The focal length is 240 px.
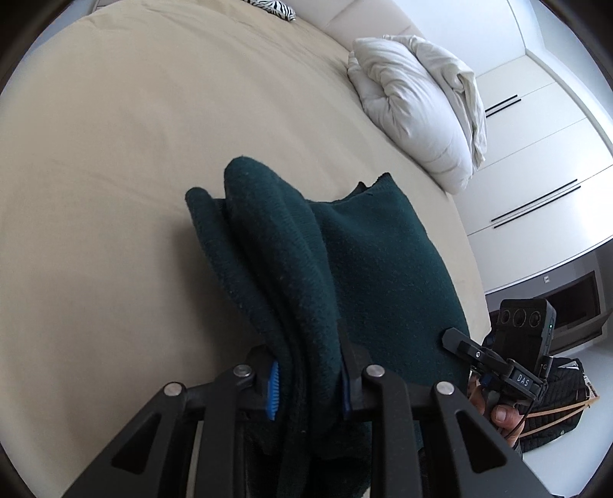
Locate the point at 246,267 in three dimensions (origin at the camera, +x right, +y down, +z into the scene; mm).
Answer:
(-26, 1, 99)

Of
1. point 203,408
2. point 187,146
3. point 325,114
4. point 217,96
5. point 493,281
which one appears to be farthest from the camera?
point 493,281

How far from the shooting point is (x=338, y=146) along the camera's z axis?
34.9 centimetres

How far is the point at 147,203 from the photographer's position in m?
0.129

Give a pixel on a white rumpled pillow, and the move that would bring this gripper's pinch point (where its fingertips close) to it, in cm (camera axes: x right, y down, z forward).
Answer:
[417,103], offset (30.6, -48.6, 35.1)

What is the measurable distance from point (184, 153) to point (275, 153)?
0.107 meters

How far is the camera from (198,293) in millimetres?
138

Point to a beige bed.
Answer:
[114, 153]

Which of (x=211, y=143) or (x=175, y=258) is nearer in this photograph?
(x=175, y=258)

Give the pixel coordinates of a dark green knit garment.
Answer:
(356, 276)

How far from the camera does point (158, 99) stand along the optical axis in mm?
151

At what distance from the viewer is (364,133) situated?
0.470 meters

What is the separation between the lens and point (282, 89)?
306 mm

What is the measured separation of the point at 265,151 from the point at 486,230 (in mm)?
1946

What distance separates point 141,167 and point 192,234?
0.227ft

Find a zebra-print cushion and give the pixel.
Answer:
(272, 7)

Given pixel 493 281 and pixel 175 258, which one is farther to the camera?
pixel 493 281

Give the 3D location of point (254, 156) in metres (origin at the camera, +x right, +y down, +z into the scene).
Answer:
(-0.052, -0.109, 0.214)

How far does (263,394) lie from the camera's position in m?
0.068

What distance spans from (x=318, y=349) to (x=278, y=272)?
0.108 ft

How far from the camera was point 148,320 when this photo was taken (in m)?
0.112
